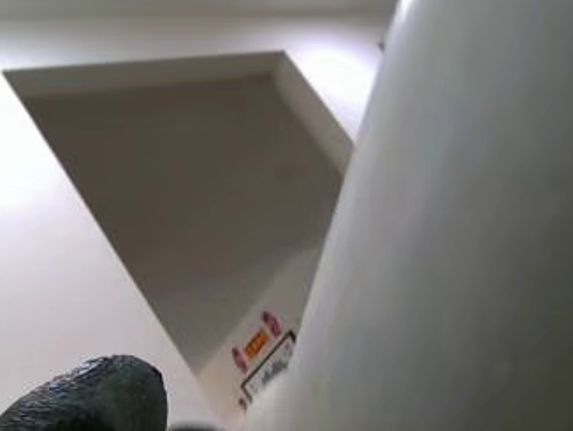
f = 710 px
depth to the leg at pixel (559,192): 5.5 cm
3D dist pixel (366,322) to the leg at pixel (559,192): 2.0 cm
pixel (519,257) → pixel (519,16) length: 1.9 cm
distance camera to pixel (366,322): 6.4 cm
pixel (380,203) distance from viewpoint: 6.2 cm
camera-to-pixel (519,16) distance: 5.5 cm
